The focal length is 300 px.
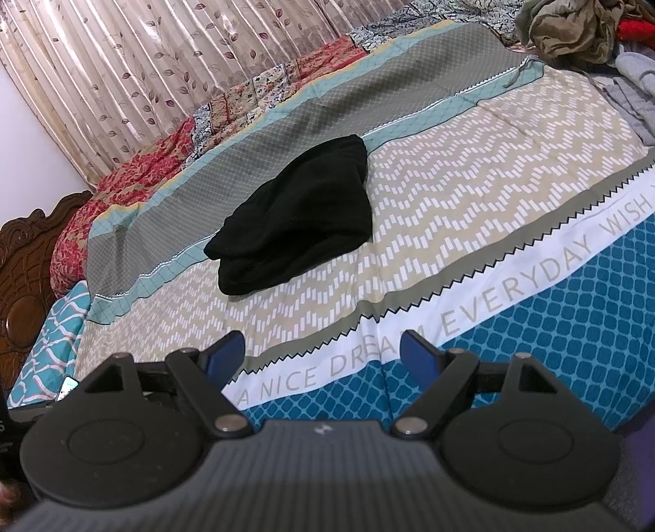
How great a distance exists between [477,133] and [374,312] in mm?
294

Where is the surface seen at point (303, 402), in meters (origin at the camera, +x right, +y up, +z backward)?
(-0.019, -0.114, -0.229)

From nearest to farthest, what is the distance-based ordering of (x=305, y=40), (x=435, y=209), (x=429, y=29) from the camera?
1. (x=435, y=209)
2. (x=429, y=29)
3. (x=305, y=40)

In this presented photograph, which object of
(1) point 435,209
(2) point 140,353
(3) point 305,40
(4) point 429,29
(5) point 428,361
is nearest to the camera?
(5) point 428,361

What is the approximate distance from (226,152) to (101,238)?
51.3cm

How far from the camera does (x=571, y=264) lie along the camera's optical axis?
0.573 feet

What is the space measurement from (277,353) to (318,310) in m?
0.059

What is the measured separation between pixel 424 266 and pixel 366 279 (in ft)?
0.193

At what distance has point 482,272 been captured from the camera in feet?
0.723

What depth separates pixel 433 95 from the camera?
0.496 metres

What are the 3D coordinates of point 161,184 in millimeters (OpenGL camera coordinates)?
(-568, 268, -910)

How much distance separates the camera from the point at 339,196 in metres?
0.320

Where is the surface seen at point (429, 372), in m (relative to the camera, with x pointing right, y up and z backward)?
(0.036, -0.038, -0.096)

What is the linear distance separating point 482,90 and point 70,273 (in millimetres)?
1205

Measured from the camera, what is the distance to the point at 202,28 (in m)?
0.903

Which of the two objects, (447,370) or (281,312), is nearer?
(447,370)

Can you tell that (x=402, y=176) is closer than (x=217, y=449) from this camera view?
No

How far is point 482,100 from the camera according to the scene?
40.2 cm

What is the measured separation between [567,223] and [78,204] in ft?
5.666

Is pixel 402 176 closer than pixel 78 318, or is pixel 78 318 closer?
pixel 402 176

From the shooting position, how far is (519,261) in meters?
0.206

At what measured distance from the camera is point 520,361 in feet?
0.246

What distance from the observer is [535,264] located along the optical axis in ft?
0.641
